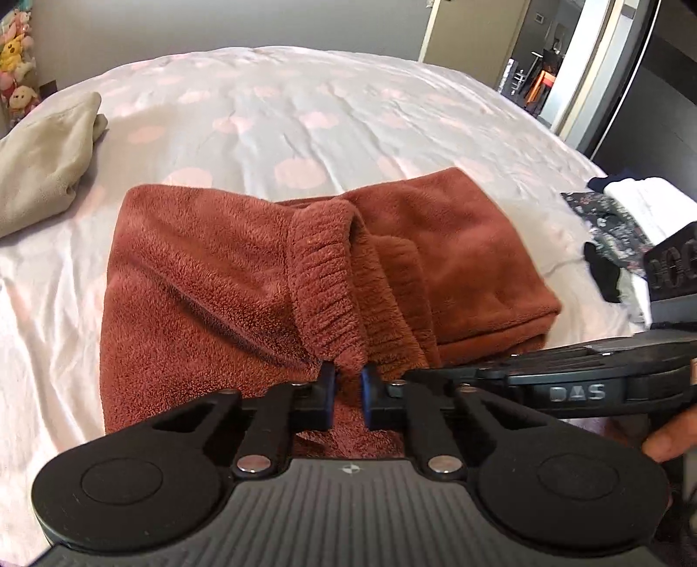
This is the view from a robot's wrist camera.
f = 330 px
Between the bed sheet seen at column 305, row 109 and the rust-brown fleece garment seen at column 196, row 279, the one closer to the camera is the rust-brown fleece garment.
In the real scene, the bed sheet seen at column 305, row 109 and the rust-brown fleece garment seen at column 196, row 279 are separated by 51.1 centimeters, point to point.
Between the spot at column 559, row 265 and the spot at column 78, row 202, the distance is 68.2 centimeters.
